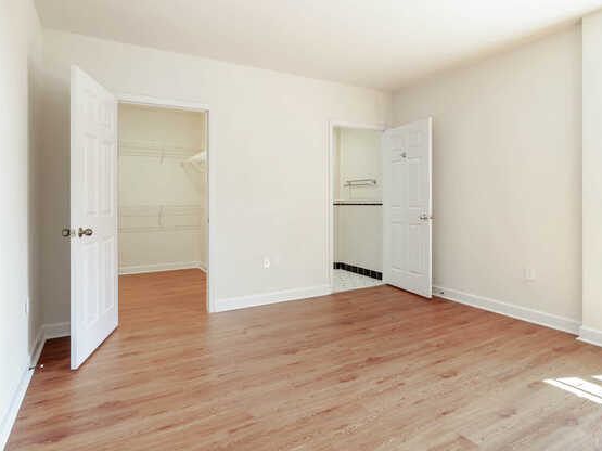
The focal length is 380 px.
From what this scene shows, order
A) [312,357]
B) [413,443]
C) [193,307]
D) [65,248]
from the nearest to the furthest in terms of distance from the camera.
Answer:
1. [413,443]
2. [312,357]
3. [65,248]
4. [193,307]

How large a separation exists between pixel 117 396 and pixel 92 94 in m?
2.14

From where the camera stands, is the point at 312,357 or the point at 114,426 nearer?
the point at 114,426

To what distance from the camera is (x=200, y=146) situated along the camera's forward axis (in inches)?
257

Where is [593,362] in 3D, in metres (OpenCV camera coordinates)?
(2.03, 0.95, 2.55)

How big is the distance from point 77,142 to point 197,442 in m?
2.09

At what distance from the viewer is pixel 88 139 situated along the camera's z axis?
2.80 m

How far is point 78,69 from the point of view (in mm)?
2651

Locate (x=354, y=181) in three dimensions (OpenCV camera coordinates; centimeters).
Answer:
(86, -71, 601)

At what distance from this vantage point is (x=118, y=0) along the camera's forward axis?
8.91 ft

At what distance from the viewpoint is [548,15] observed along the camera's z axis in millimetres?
2860

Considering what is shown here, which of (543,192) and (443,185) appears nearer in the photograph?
(543,192)

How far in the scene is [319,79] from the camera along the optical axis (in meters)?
4.44

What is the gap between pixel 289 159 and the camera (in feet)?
14.1

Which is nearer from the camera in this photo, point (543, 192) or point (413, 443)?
point (413, 443)

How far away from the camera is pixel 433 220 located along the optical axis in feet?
14.8

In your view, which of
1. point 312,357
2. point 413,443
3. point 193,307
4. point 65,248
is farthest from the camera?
point 193,307

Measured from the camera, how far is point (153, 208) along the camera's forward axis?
20.6 ft

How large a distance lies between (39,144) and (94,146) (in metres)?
0.51

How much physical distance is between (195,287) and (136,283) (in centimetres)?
94

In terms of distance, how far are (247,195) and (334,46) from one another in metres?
1.71

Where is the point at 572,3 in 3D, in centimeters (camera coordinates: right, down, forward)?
(198, -162, 269)

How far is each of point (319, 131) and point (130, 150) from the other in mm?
3331
